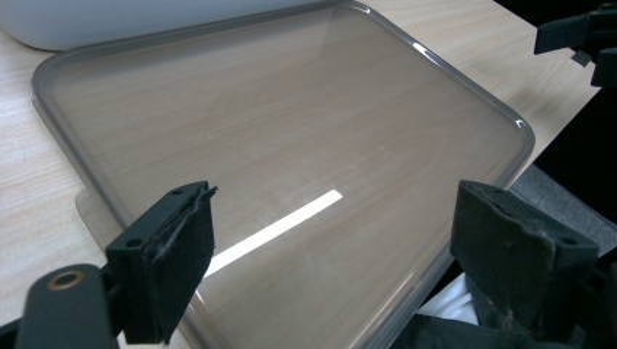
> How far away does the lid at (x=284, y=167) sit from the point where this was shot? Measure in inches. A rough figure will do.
In this image, the depth of the lid at (x=284, y=167) is roughly 7 in.
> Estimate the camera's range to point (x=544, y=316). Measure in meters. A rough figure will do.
In camera coordinates, point (x=544, y=316) has a depth of 0.06 m.
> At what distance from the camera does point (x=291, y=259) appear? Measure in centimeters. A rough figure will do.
Looking through the camera, point (x=291, y=259) is about 16 cm away.
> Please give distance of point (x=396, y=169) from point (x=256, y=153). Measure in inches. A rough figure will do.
The Euclidean distance from point (x=396, y=169) to point (x=256, y=153) measures 4 in.
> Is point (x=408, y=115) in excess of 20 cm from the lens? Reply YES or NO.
YES
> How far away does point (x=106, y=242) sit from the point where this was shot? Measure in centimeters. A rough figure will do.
Point (x=106, y=242) has a depth from the camera of 14 cm.
